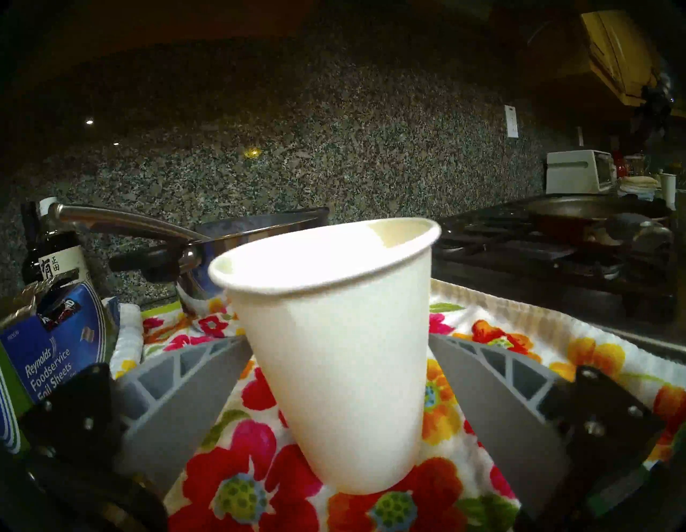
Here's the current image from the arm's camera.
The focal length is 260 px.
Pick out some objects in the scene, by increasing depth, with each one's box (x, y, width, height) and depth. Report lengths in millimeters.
- floral cloth towel: [145, 281, 541, 251]; 111 mm
- frying pan: [49, 203, 280, 115]; 209 mm
- metal saucepan: [109, 207, 220, 110]; 213 mm
- white toaster oven: [546, 150, 70, 44]; 824 mm

